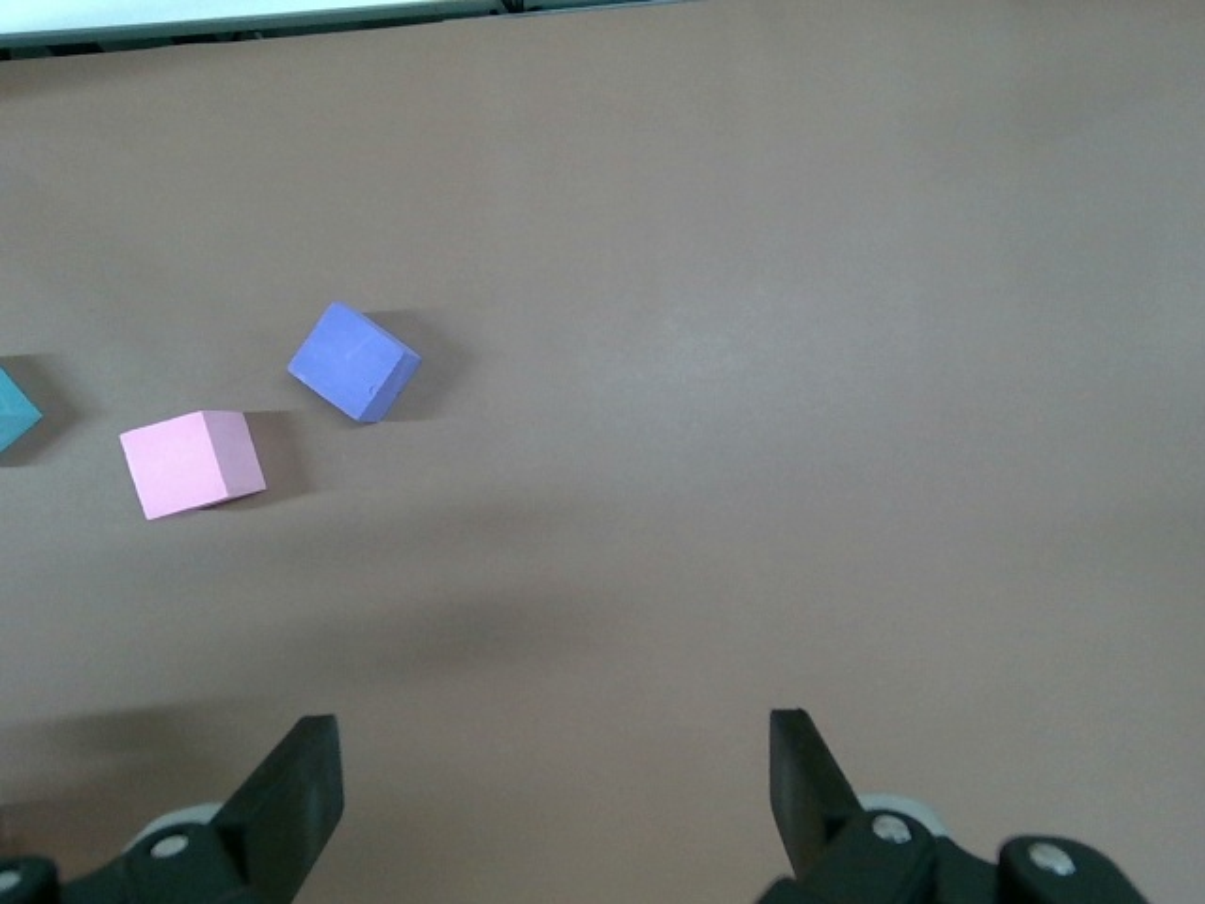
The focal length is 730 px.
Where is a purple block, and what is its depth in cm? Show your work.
Location: (353, 362)
Endpoints: (327, 402), (379, 328)
Apparent span = √((379 − 327)² + (402 − 328)²) = 90 px
Physical span ≈ 6.2 cm
Depth = focal length × physical span / apparent span = 730 × 6.2 / 90 = 50.3 cm
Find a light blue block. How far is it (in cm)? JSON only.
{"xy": [10, 411], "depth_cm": 51.8}
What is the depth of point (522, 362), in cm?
55.3
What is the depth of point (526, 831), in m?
0.571
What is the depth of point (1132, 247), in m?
0.556
